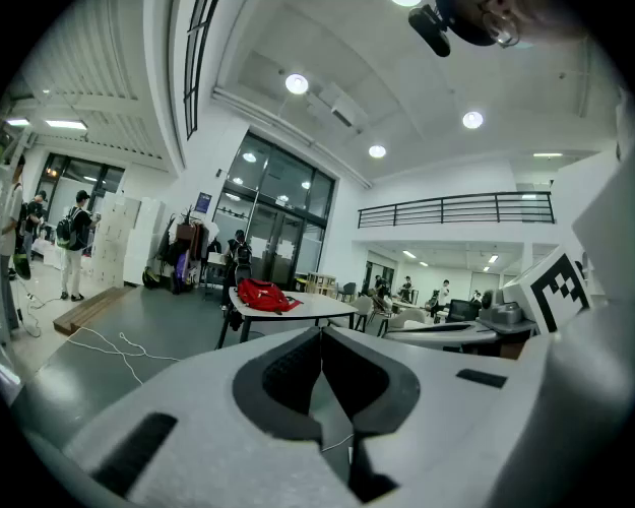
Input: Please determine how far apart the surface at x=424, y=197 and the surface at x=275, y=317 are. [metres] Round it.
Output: 5.3 metres
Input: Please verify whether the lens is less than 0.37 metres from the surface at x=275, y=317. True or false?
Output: False
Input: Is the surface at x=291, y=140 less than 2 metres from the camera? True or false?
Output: False
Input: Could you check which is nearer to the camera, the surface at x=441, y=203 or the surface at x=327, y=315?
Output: The surface at x=327, y=315
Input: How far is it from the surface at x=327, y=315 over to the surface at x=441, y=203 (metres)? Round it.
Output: 4.7 metres
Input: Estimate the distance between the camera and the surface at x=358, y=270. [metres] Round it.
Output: 6.2 metres
